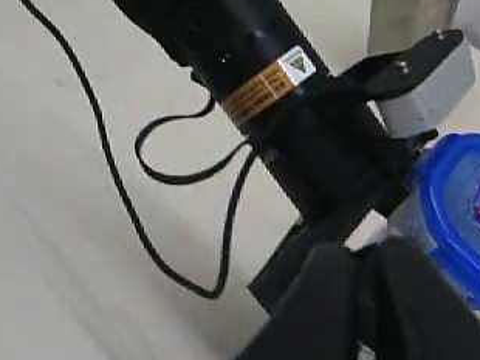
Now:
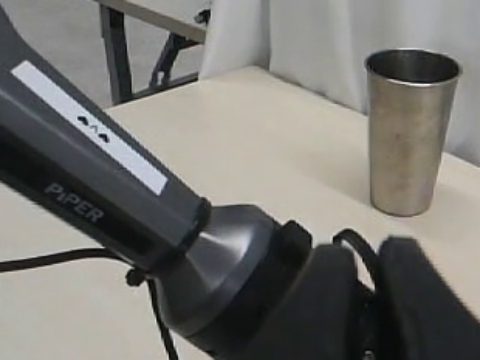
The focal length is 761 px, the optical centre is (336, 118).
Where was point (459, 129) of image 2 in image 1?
[466, 9]
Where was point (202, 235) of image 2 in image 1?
moved
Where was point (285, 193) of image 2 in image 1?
hidden
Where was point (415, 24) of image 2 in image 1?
out of view
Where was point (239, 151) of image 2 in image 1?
hidden
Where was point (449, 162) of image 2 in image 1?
hidden
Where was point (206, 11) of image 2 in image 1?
out of view
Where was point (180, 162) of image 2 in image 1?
hidden
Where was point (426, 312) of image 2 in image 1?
on the gripper
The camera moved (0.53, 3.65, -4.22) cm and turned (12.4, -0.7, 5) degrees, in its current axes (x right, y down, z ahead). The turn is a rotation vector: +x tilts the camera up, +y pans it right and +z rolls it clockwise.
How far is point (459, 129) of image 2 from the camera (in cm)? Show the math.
In image 1: (466, 9)
Lens distortion: small
Corrected for the turn = (466, 9) rotated by (-12.4, 0.7, -5) degrees = (472, 163)
Disparity in y = 163 - 129 = 34 px
Pixels from centre = 163 - 118 = 45 px
Depth = (focal length * move down - pixels from centre * move ahead) / disparity = (761 * 3.65 - 45 * (-4.22)) / 34 = (2777.65 - (-189.9)) / 34 = 2967.55 / 34 = 87.3 cm
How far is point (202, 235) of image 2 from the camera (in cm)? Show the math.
In image 1: it moved, so can't triangulate
Depth ≈ 32.7 cm
